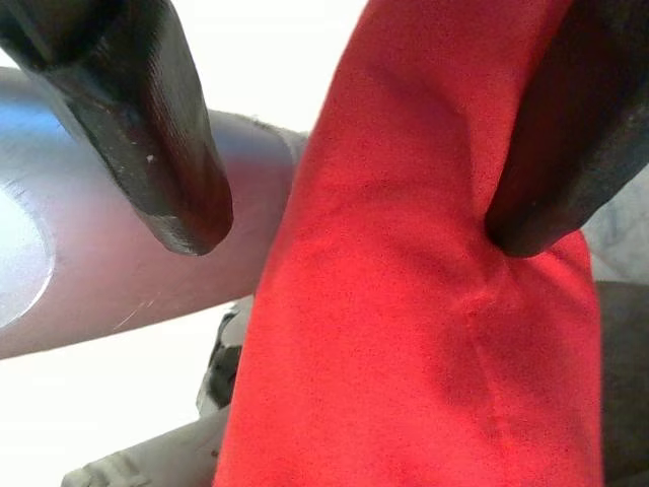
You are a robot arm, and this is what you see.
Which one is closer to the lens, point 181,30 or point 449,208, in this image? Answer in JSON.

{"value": "point 181,30"}

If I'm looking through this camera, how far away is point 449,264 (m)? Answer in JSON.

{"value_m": 0.085}

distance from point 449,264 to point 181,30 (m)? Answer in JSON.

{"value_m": 0.067}

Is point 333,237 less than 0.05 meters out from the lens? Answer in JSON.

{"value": false}

